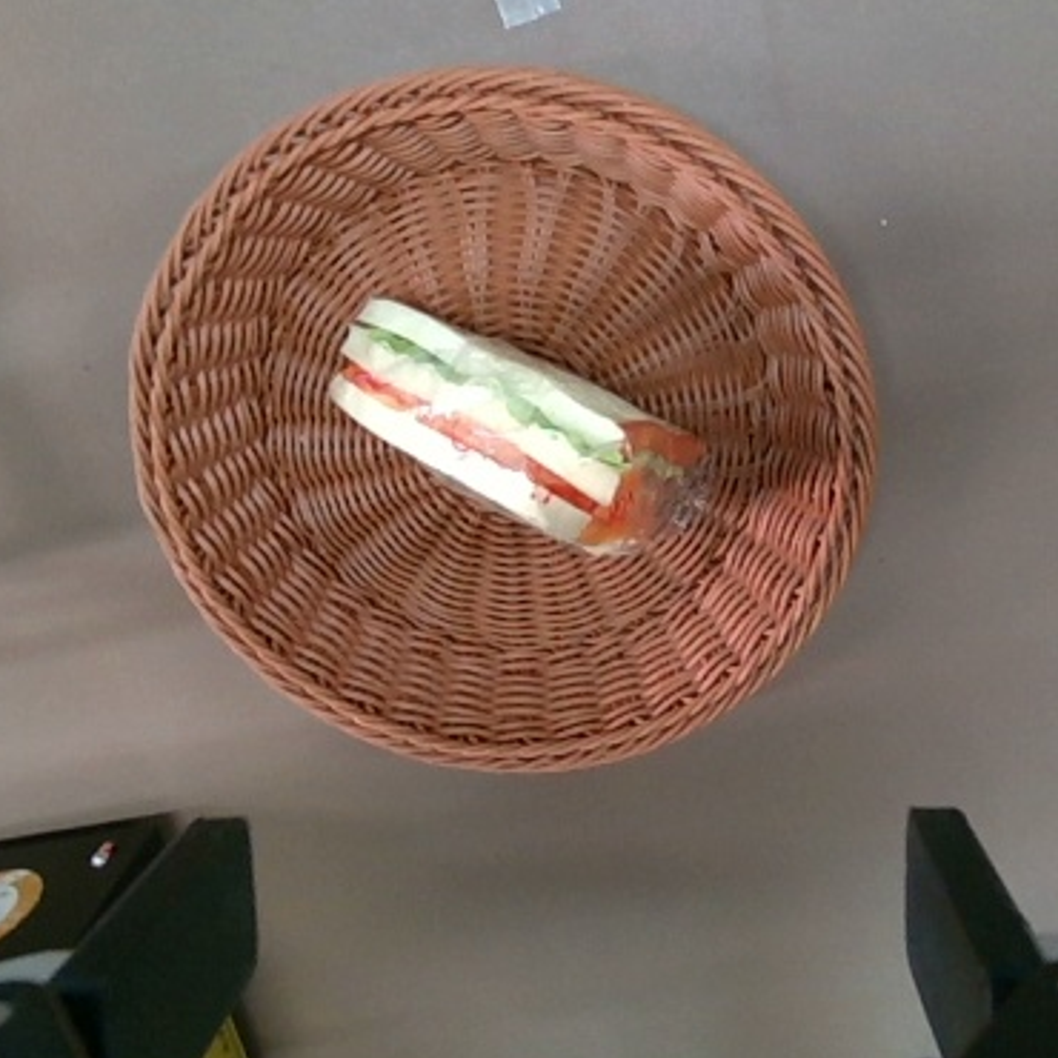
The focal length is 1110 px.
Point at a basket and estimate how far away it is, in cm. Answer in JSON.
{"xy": [504, 722], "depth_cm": 49.3}
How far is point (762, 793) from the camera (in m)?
0.555
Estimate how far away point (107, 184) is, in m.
0.466
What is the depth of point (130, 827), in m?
0.555
